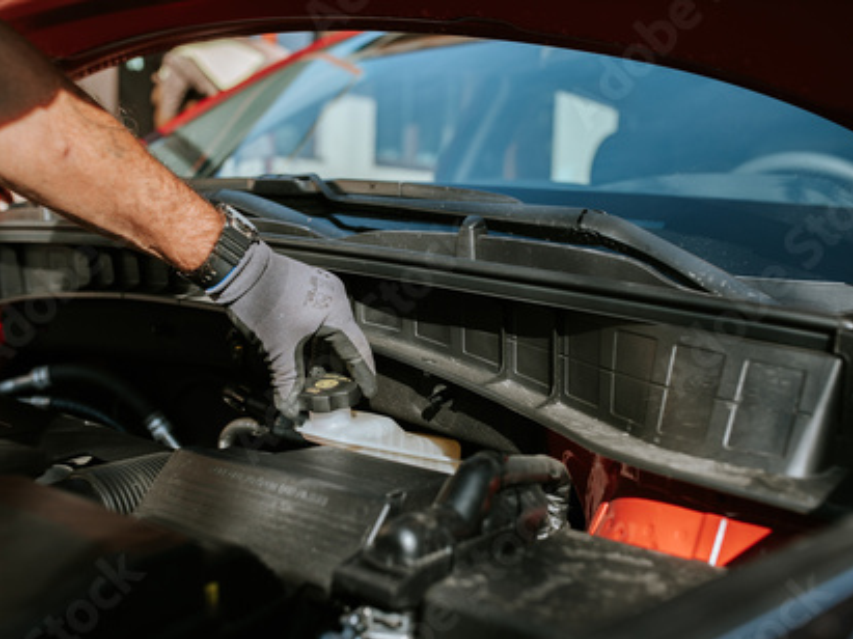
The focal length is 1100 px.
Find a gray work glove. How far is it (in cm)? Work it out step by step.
Position in the image: (293, 320)
Edge pixels: (239, 264), (368, 395)
Apparent size = √((368 − 239)² + (395 − 264)²) = 184 px
Real size ≈ 17.6 cm
Depth = focal length × real size ÷ apparent size = 1100 × 17.6 ÷ 184 = 105.2 cm
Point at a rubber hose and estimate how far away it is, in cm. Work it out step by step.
Position in the image: (117, 482)
Edge pixels: (54, 486), (167, 461)
Apparent size = √((167 − 54)² + (486 − 461)²) = 116 px
Real size ≈ 10.5 cm
Depth = focal length × real size ÷ apparent size = 1100 × 10.5 ÷ 116 = 99.6 cm
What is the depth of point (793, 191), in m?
1.080
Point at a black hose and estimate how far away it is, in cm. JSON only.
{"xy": [96, 380], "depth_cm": 135.3}
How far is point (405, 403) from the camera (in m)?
1.094
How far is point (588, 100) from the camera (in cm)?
125.7
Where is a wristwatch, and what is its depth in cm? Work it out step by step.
Position in the image: (225, 249)
Edge pixels: (204, 289), (243, 218)
Apparent size = √((243 − 204)² + (289 − 218)²) = 81 px
Real size ≈ 7.7 cm
Depth = focal length × real size ÷ apparent size = 1100 × 7.7 ÷ 81 = 104.6 cm
